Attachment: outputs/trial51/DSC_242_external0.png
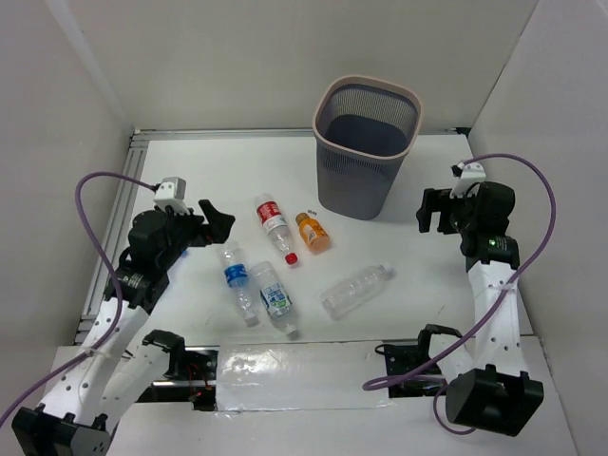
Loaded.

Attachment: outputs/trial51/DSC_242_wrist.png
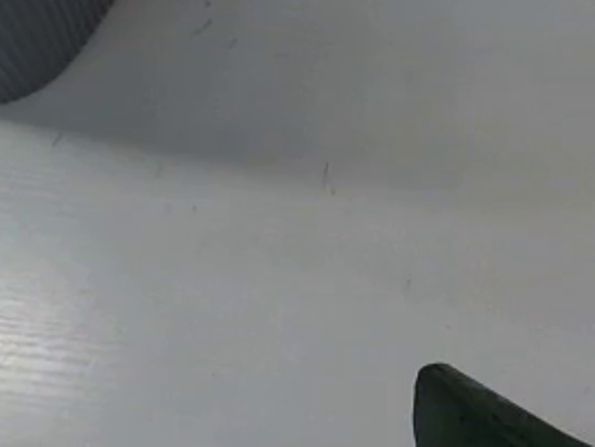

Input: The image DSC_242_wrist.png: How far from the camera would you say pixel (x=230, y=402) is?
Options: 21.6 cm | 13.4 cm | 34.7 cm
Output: 34.7 cm
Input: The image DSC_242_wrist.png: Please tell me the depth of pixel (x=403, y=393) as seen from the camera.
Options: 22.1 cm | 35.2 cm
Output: 35.2 cm
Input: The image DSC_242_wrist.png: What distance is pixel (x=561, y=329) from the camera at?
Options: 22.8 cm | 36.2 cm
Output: 36.2 cm
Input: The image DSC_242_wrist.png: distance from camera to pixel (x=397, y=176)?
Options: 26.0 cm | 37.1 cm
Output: 37.1 cm
